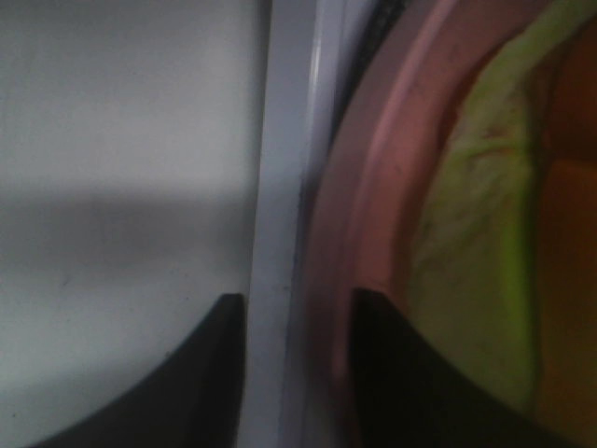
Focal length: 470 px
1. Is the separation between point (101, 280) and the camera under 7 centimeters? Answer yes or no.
no
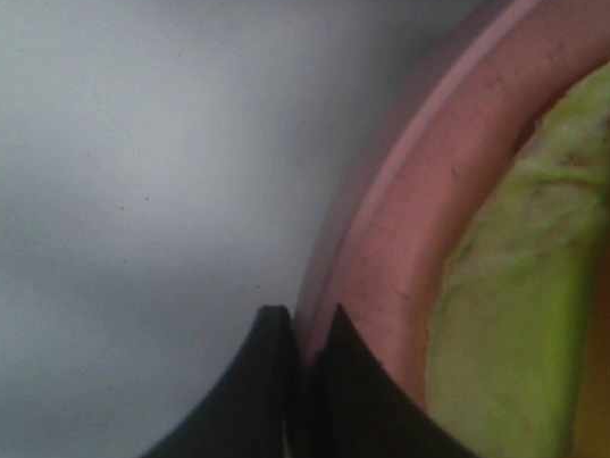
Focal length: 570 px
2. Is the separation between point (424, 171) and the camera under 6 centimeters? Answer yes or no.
no
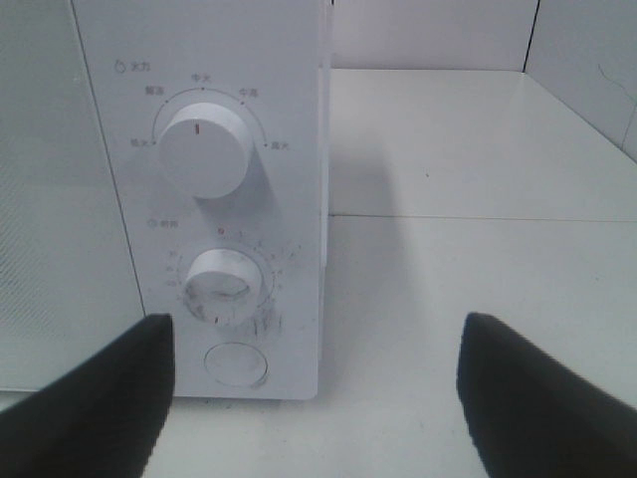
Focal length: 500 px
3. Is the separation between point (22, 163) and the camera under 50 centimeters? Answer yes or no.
yes
